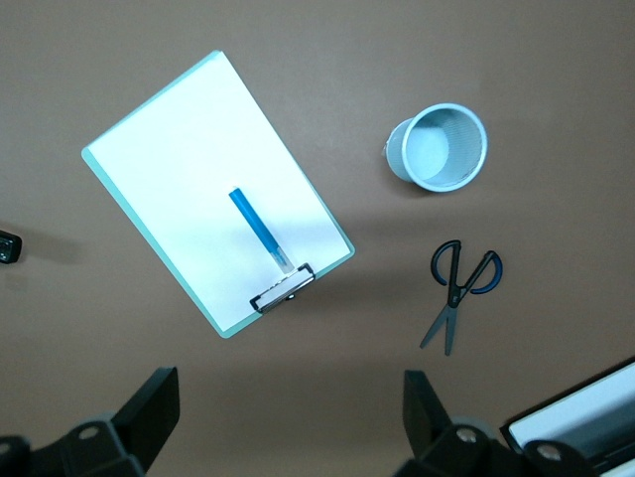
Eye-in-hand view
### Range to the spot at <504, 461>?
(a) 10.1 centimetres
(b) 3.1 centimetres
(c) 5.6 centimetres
a

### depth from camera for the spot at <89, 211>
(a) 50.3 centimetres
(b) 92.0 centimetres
a

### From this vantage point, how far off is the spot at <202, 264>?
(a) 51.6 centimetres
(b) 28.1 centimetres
a

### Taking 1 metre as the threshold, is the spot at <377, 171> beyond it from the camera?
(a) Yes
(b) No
b

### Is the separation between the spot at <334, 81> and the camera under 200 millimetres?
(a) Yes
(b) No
b

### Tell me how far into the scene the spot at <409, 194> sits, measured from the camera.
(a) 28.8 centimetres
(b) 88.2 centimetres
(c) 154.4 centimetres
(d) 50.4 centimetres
d

